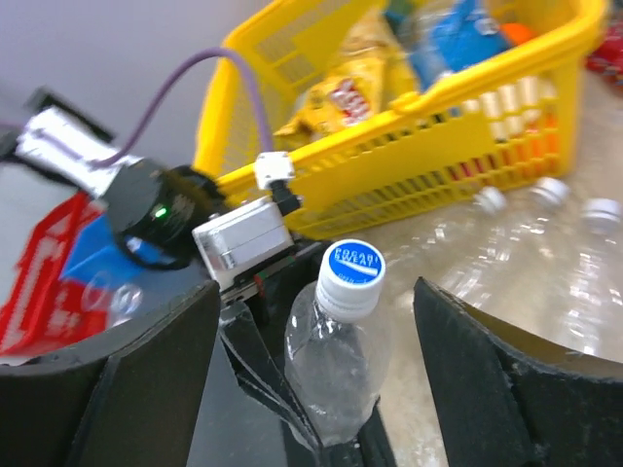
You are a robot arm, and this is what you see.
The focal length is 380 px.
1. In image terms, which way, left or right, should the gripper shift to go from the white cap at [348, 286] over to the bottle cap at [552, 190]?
Right.
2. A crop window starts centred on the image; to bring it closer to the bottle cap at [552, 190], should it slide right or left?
Right.
